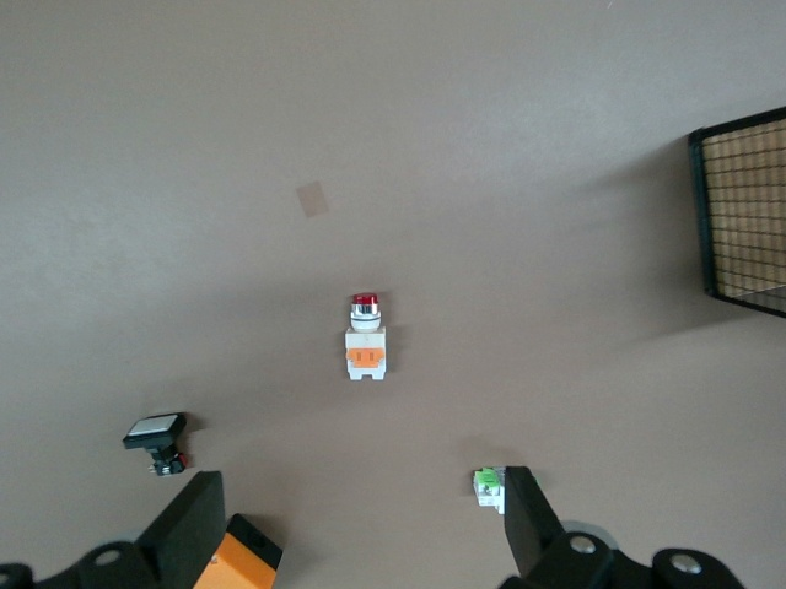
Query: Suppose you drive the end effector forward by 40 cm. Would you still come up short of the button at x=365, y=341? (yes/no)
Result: no
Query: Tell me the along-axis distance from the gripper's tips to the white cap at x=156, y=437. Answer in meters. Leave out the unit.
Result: 0.292
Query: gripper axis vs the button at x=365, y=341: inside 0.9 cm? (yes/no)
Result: no
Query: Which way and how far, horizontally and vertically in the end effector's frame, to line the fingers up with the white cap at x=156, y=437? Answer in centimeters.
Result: 22.6 to the left, 9.9 down
